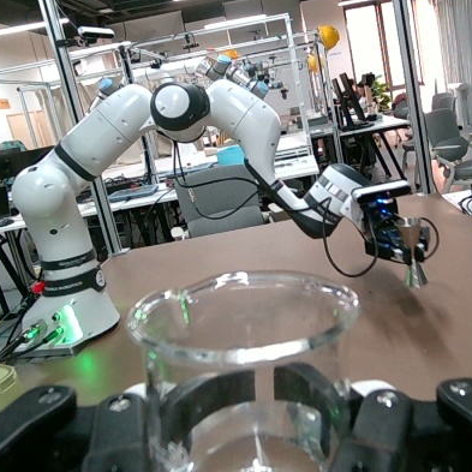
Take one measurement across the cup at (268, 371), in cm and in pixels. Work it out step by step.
True size ≈ 4.7 cm
Edges: (147, 371), (345, 371)
Size in the image = 345 - 147 = 198 px
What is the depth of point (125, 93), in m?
0.968
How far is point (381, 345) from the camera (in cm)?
79.6
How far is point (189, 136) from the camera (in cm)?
98.3
